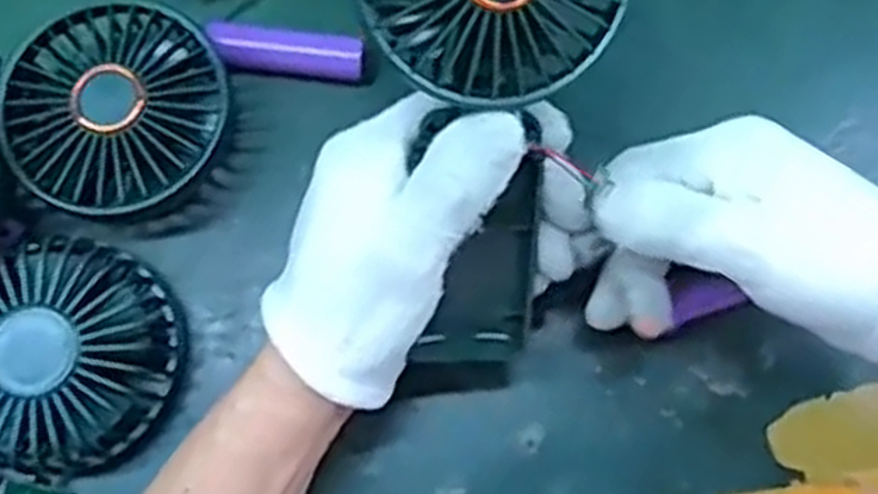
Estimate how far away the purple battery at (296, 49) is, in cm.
44.4
